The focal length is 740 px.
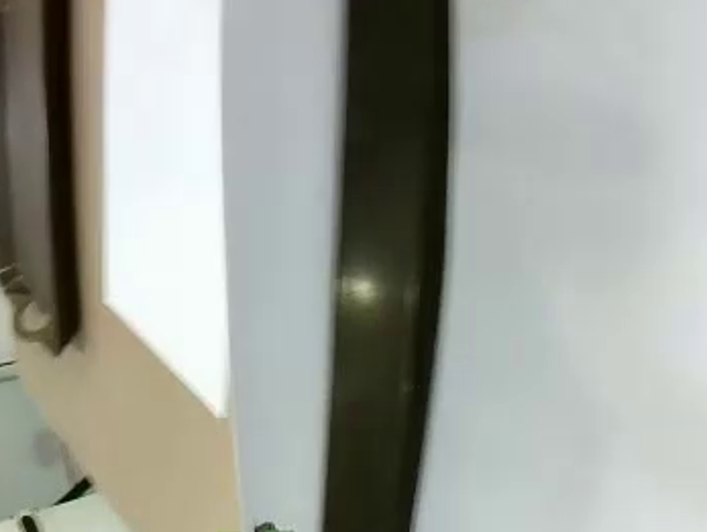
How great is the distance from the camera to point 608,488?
219 millimetres

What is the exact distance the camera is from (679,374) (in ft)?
0.65

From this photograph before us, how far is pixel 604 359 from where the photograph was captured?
218 mm

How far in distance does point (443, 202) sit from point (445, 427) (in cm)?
8.5

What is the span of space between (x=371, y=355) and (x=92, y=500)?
0.78m

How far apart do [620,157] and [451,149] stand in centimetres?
6.9

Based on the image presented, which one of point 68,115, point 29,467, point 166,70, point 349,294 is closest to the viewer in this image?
point 349,294

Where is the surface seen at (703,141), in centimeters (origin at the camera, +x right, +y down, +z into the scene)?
(9.5, -3.5, 18.3)

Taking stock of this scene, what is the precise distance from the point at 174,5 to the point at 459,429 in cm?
30.8

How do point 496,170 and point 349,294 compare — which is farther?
point 349,294

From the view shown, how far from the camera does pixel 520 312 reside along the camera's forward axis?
0.24m

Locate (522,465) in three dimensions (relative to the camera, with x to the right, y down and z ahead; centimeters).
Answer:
(6.0, 6.8, 24.8)

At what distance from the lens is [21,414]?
4307 millimetres

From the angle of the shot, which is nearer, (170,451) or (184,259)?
(184,259)

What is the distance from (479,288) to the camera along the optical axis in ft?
0.84

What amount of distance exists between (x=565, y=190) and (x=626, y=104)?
3.4cm

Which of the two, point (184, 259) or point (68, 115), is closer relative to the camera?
point (184, 259)

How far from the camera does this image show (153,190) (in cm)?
48.6

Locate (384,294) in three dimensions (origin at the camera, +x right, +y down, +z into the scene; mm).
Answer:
(12, 11, 284)

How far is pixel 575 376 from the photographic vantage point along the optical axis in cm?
22.7

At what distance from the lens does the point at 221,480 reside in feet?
1.50

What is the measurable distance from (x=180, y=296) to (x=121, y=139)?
0.14 metres

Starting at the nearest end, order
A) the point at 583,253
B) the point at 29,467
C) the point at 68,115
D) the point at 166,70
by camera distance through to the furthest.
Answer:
the point at 583,253, the point at 166,70, the point at 68,115, the point at 29,467
